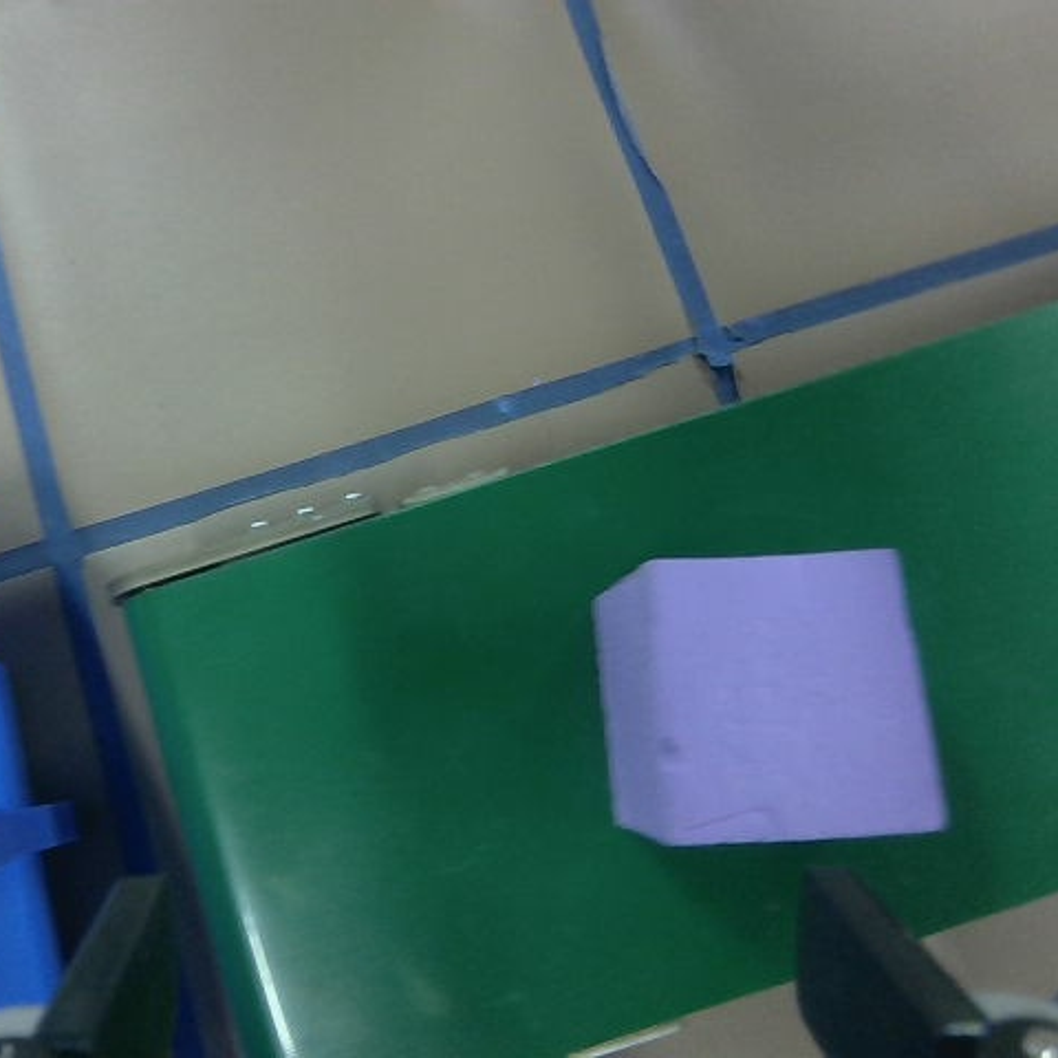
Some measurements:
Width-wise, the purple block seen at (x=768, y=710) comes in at 0.075 m.
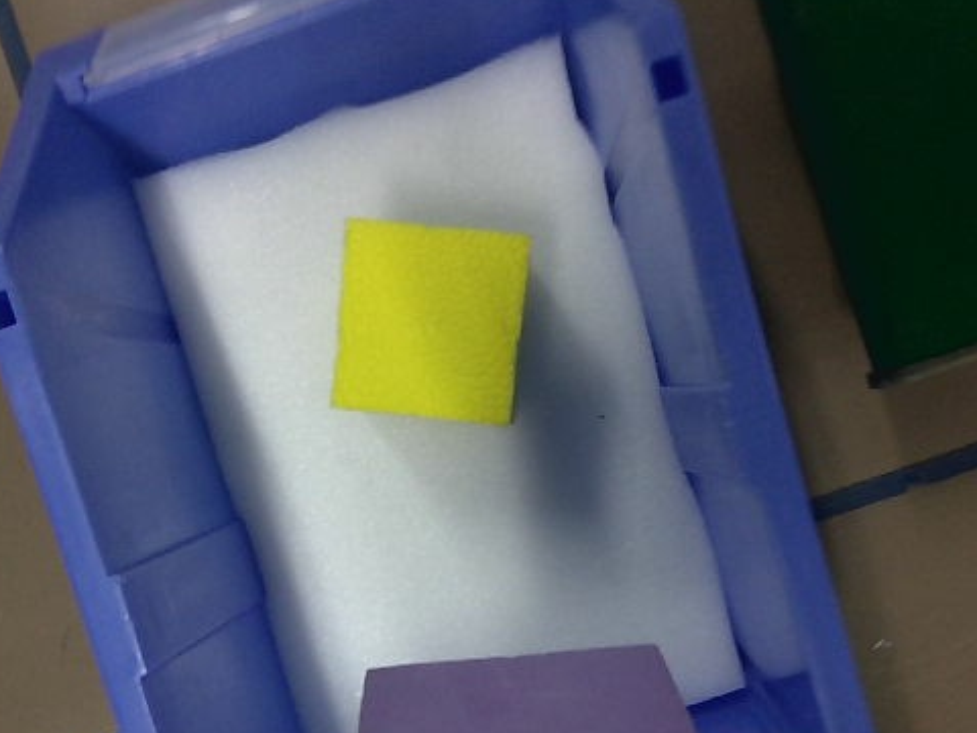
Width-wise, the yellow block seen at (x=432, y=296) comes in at 0.058 m.
